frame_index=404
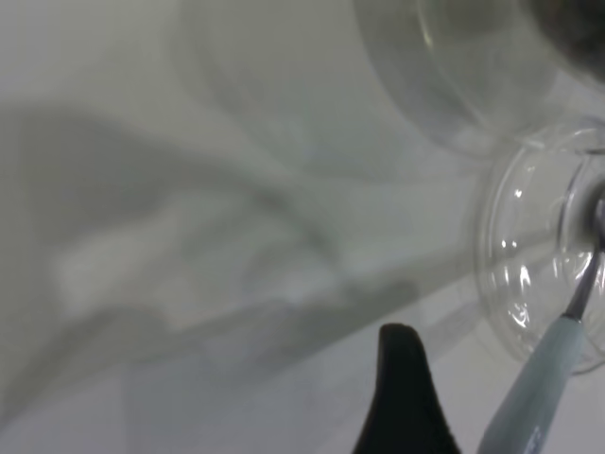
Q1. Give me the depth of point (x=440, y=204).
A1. 186 mm

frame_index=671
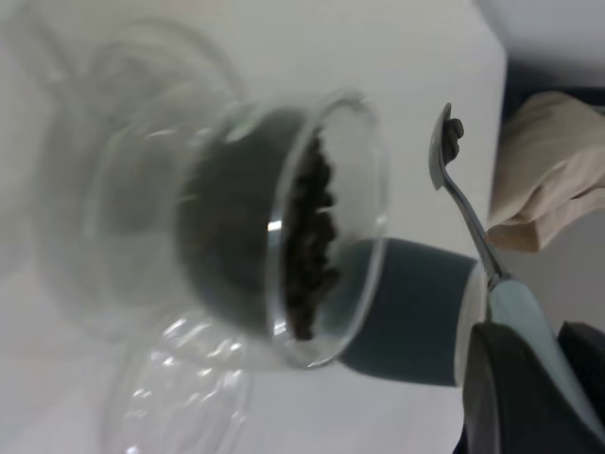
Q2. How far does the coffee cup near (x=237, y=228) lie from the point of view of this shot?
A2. 178 mm

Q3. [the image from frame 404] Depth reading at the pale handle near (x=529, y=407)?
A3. 131 mm

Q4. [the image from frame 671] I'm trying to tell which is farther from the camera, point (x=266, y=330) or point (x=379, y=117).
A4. point (x=379, y=117)

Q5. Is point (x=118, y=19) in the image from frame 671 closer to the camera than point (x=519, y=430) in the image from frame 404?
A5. no

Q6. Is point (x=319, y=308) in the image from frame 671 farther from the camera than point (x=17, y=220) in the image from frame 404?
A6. yes

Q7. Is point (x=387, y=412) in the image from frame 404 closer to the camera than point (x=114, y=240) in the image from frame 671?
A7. yes

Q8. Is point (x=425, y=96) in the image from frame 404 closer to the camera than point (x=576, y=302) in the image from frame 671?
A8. yes

